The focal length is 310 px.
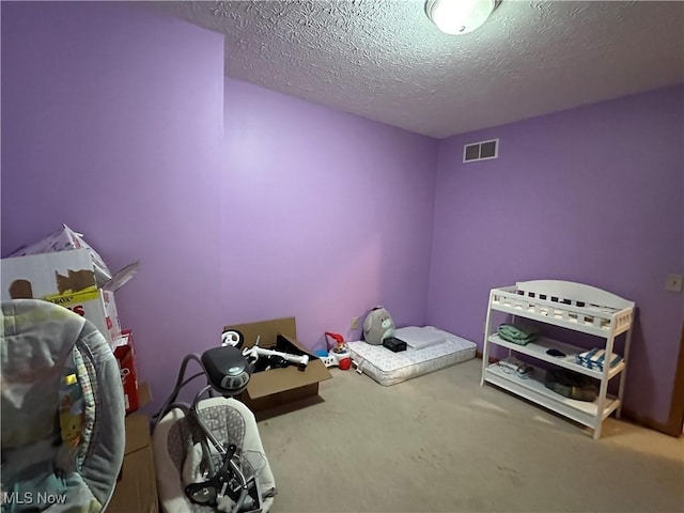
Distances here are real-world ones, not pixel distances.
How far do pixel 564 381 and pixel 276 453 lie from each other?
198cm

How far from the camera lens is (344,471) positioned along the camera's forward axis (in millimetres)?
1588

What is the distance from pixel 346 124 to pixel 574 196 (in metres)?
1.86

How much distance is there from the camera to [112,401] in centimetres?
65

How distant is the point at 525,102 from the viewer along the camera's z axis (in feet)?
7.38

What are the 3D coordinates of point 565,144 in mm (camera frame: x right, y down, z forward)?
(1708, -852, 2387)

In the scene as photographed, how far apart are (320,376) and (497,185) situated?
2.25 meters

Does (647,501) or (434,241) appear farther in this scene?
(434,241)

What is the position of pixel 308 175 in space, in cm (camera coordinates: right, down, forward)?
(-27, -65, 251)

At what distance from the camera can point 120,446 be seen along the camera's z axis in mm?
650

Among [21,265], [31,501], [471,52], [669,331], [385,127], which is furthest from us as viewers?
[385,127]

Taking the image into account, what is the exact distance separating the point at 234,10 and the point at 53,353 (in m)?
1.48

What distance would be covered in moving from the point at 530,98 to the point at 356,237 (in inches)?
64.9

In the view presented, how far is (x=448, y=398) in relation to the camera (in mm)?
2309

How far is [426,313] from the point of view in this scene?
3.50 meters

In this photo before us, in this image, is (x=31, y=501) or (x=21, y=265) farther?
(x=21, y=265)

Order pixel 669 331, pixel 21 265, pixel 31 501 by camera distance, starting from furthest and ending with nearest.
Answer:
1. pixel 669 331
2. pixel 21 265
3. pixel 31 501

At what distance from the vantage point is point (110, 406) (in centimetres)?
64

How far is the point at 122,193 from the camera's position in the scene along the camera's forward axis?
4.49 feet

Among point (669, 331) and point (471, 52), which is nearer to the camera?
point (471, 52)

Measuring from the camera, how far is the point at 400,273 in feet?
10.6

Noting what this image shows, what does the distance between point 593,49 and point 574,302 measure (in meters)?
1.64

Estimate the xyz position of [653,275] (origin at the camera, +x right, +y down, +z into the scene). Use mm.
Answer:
(2013, 121, 2021)
